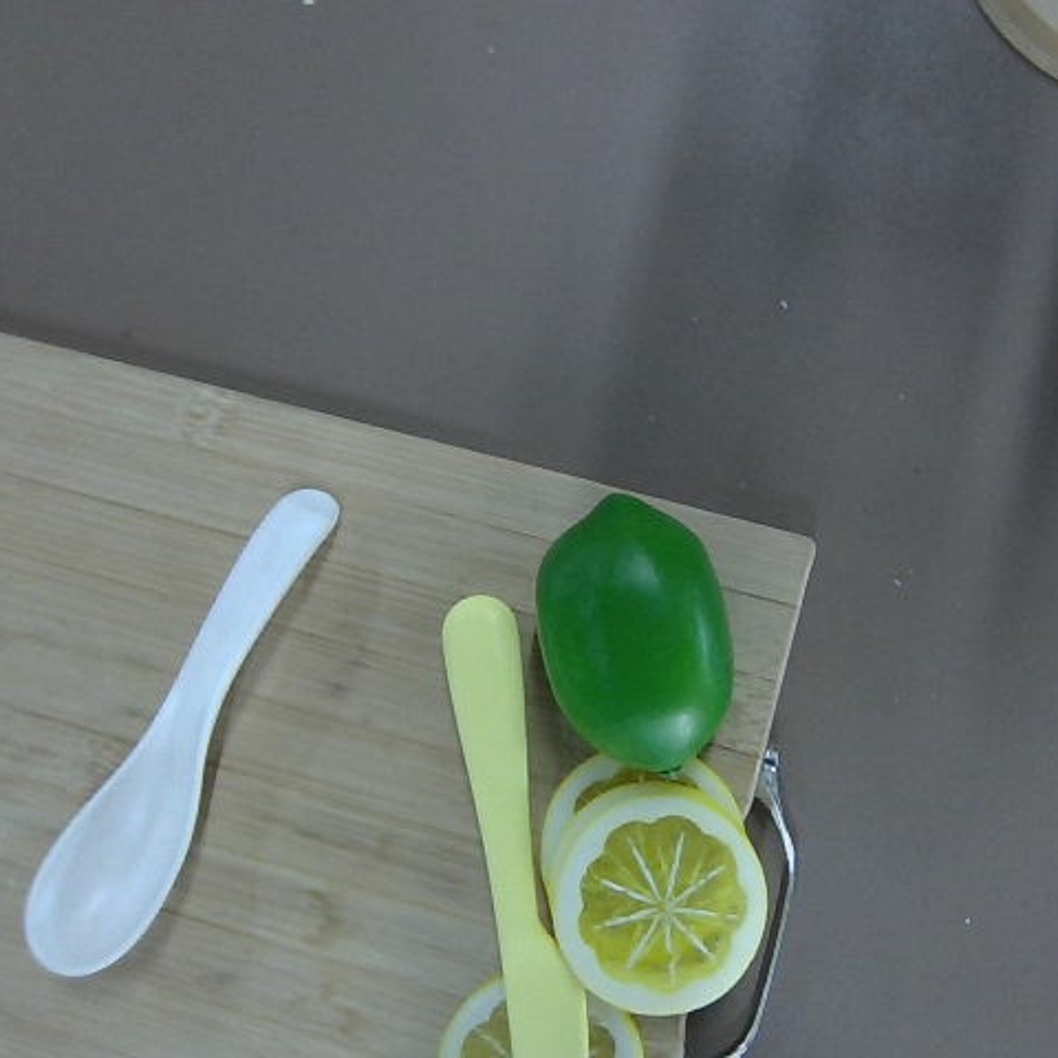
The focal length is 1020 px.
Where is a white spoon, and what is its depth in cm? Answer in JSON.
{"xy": [104, 880], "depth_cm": 28.0}
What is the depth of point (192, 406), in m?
0.298
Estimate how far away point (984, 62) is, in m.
0.303
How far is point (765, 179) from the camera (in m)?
0.306
